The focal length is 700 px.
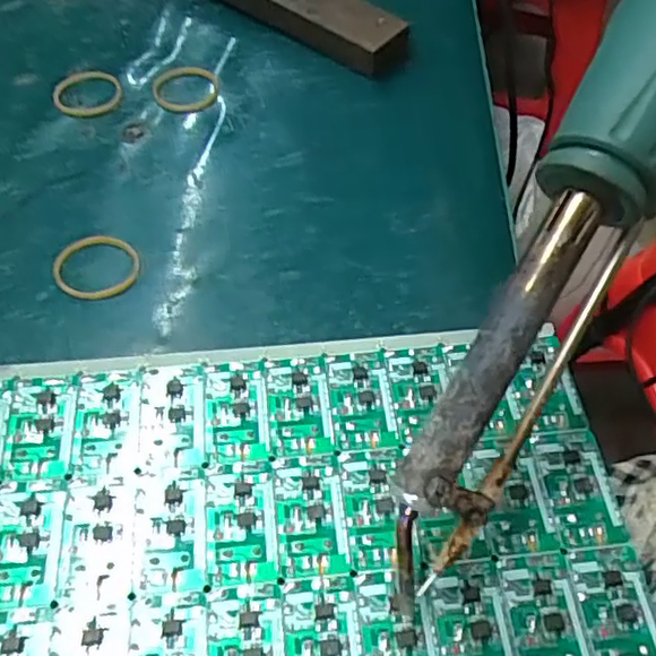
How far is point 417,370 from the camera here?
22.4 cm

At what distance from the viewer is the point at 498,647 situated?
177mm

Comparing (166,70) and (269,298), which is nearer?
(269,298)

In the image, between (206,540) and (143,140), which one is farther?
(143,140)

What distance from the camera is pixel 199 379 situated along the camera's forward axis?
220 millimetres

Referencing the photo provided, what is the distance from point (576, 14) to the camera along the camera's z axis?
116.3 centimetres

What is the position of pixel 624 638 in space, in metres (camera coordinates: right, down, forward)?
(0.075, 0.079, 0.178)

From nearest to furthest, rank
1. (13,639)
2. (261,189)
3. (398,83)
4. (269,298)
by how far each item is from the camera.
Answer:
(13,639) < (269,298) < (261,189) < (398,83)

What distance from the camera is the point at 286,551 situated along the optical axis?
0.189 m

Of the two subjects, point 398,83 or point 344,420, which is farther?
point 398,83

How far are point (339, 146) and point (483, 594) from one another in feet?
0.642

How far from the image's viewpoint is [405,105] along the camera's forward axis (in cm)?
32.8

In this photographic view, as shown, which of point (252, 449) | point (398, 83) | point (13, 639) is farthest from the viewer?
point (398, 83)

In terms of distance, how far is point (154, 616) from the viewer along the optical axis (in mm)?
178

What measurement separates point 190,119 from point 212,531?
0.633ft

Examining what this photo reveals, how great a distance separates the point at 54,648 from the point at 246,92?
242mm

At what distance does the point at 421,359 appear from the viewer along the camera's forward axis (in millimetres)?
227

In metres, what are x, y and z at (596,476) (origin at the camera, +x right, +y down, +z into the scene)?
(0.078, 0.043, 0.204)

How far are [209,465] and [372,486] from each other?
0.156 ft

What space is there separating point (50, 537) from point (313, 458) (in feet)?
0.246

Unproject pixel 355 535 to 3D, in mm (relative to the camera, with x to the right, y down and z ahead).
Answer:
(8, 57, 192)

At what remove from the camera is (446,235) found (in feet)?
0.902
